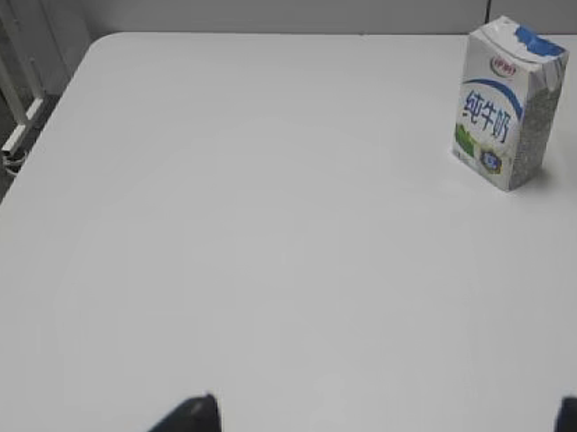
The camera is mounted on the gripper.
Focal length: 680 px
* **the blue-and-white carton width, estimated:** 71 millimeters.
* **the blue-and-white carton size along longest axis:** 110 millimeters.
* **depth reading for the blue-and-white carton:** 462 millimeters.
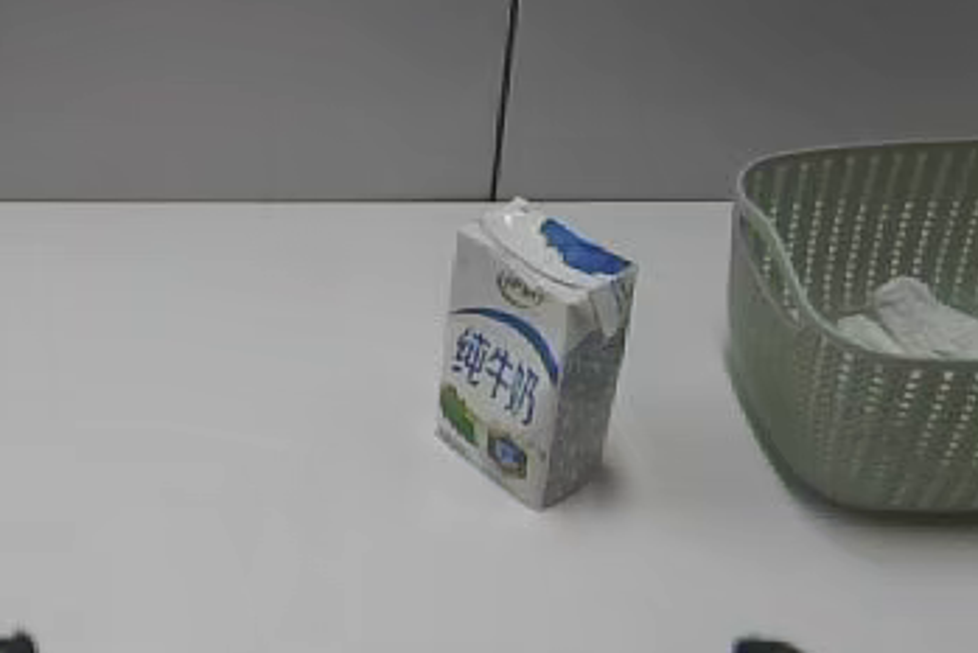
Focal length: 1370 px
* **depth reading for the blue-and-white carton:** 507 millimeters.
